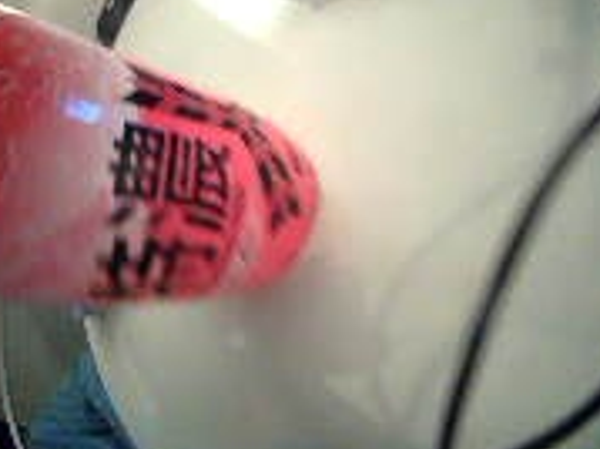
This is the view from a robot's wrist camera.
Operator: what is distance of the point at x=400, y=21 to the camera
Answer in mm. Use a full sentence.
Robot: In camera coordinates, the point at x=400, y=21 has a depth of 72 millimeters.
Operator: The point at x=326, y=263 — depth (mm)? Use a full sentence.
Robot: The point at x=326, y=263 has a depth from the camera of 96 millimeters.
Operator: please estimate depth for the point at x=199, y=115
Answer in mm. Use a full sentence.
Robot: Along the camera's viewing axis, the point at x=199, y=115 is 55 millimeters out.
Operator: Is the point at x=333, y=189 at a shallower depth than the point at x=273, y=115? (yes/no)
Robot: Yes
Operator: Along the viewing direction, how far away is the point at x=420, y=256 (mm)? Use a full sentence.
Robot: The camera sees the point at x=420, y=256 at a depth of 75 millimeters.
